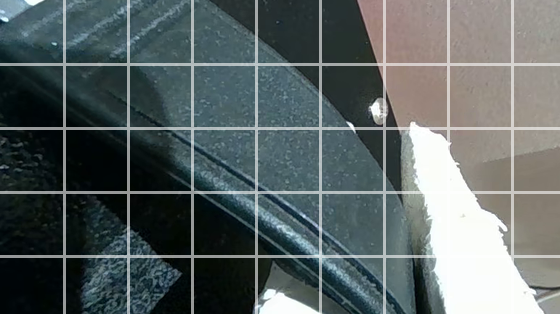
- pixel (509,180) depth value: 15.5 in.
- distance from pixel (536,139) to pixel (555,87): 2.1 in.
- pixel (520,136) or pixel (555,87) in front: Pixel (555,87).
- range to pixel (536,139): 13.6 in.
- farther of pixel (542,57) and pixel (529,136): Pixel (529,136).
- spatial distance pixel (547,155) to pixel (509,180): 1.9 in.
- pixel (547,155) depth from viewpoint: 13.9 in.
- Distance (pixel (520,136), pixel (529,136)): 0.3 in.
